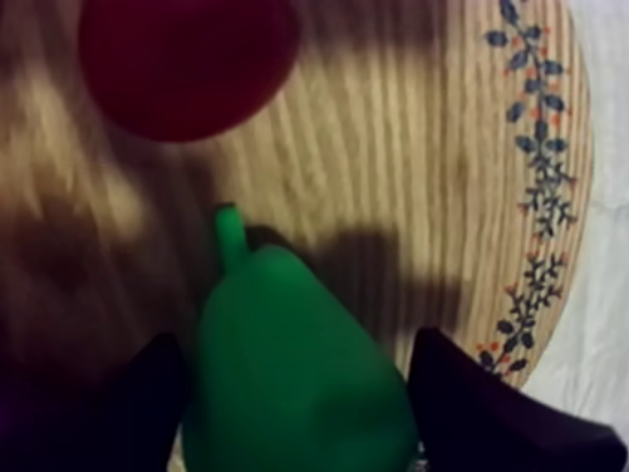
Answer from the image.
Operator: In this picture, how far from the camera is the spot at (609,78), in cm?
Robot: around 16.6 cm
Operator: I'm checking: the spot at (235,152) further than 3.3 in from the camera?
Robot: yes
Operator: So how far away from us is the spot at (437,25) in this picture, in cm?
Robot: around 13.9 cm
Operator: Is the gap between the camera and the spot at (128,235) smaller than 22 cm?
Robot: yes
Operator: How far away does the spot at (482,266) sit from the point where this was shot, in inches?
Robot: around 6.6 in
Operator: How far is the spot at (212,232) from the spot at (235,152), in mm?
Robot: around 26 mm
